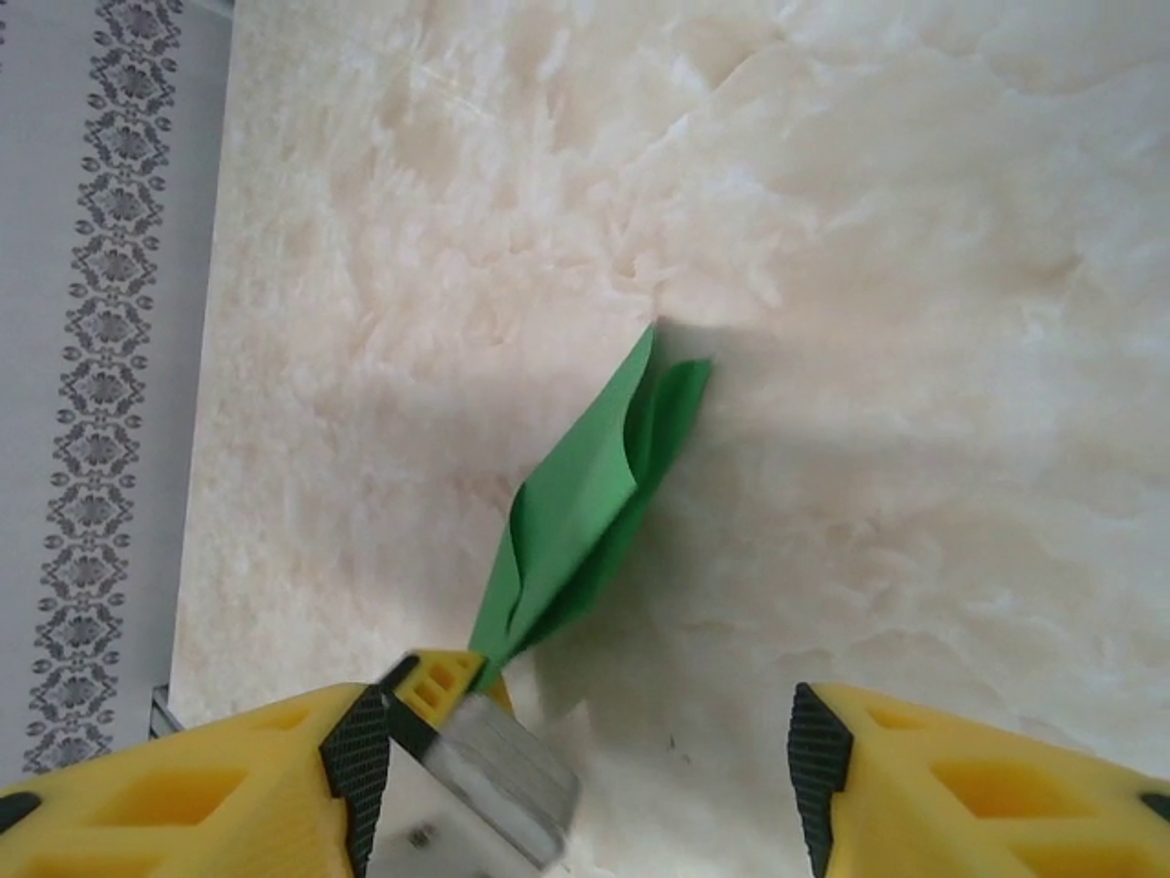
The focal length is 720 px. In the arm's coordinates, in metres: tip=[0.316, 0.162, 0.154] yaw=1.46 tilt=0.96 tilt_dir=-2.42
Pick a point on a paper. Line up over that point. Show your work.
Paper: pixel (578, 511)
Spot straight below the gripper: (979, 626)
Offset right in the image ~ -0.131 m
Offset up in the image ~ 0.036 m
Image right, in the arm's axes = (cos(yaw), sin(yaw)) = (cos(1.46), sin(1.46)) = (0.111, 0.994)
Image up, in the arm's axes = (-sin(yaw), cos(yaw)) = (-0.994, 0.111)
Move = offset right * image right + offset up * image up = -0.131 * (0.111, 0.994) + 0.036 * (-0.994, 0.111) = (-0.050, -0.126) m
Target = tip + move = (0.316, 0.162) + (-0.050, -0.126) = (0.266, 0.036) m
Length of the move = sqrt((-0.050)**2 + (-0.126)**2) = 0.136 m
Lined up to begin with (within 0.02 m)? 0.136 >= 0.02, so no
